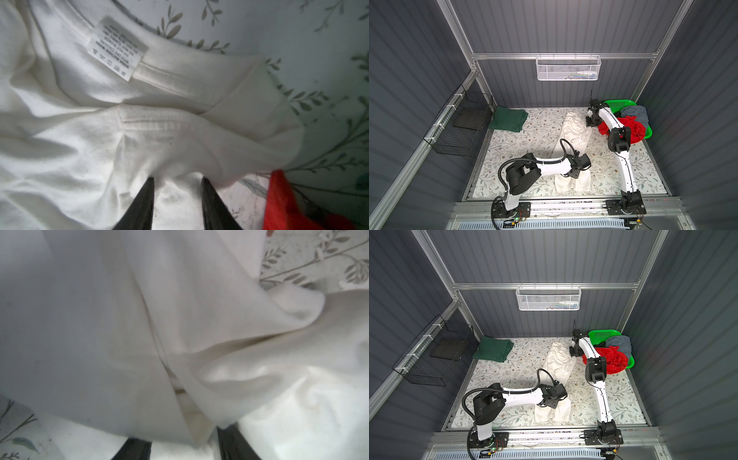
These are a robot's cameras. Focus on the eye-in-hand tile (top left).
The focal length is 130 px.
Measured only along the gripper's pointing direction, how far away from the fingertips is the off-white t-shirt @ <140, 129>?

Approximately 11 mm.

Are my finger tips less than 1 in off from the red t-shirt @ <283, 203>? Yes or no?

no

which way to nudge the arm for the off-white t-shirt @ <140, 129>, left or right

Hmm, left.

